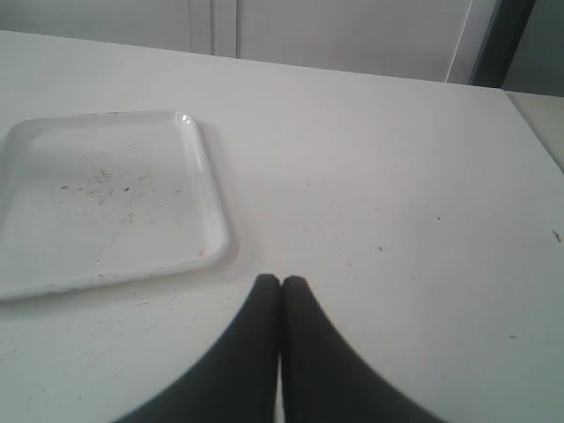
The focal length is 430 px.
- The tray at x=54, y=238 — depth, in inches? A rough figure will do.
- Maybe 14 inches.
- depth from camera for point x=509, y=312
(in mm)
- Looks like 325 millimeters.
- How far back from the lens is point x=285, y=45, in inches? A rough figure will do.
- Roughly 43 inches from the viewpoint.
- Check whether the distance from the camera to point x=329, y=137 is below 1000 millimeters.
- yes
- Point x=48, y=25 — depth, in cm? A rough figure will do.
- Its depth is about 116 centimeters.
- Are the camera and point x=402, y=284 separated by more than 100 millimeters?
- yes
